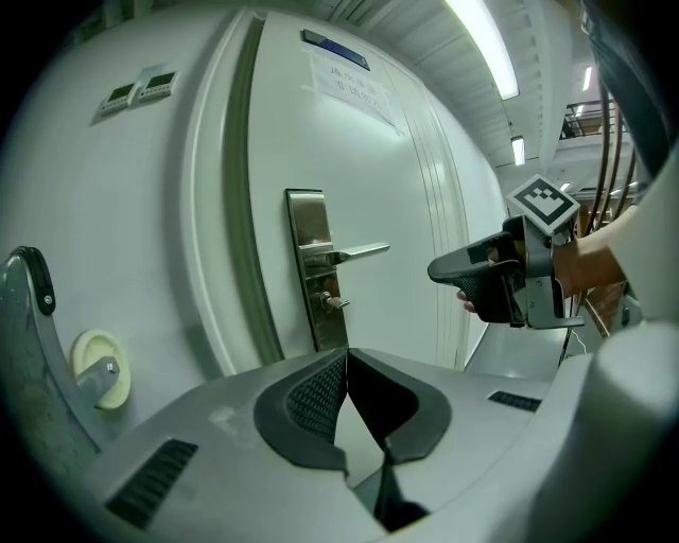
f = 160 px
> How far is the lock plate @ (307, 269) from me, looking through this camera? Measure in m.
approximately 0.258 m
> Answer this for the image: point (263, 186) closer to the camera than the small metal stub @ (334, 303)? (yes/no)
yes
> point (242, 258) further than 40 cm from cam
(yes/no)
no
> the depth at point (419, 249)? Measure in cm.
approximately 46.6 cm
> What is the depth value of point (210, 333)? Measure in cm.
approximately 19.7 cm
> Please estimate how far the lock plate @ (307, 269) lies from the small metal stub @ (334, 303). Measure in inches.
approximately 3.1 in
